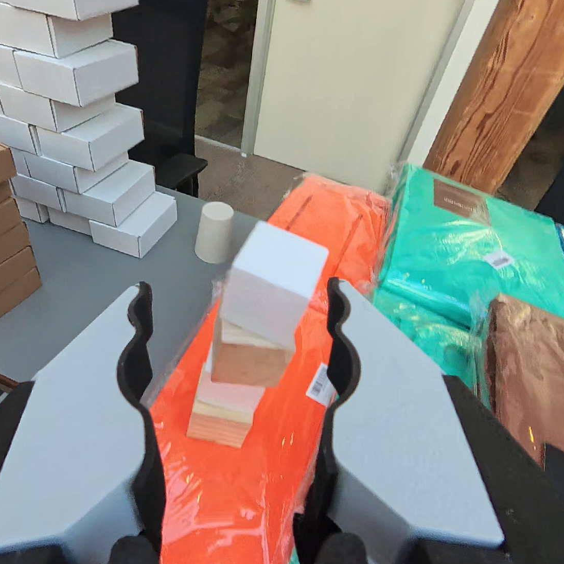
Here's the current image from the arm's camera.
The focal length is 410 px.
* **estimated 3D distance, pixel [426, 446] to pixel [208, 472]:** 0.309 meters
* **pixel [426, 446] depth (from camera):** 0.075 meters
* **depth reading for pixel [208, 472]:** 0.339 meters
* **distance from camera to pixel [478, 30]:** 2.086 meters
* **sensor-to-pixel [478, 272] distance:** 0.564 meters
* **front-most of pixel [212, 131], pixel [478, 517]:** pixel [478, 517]
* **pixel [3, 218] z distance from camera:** 0.586 meters
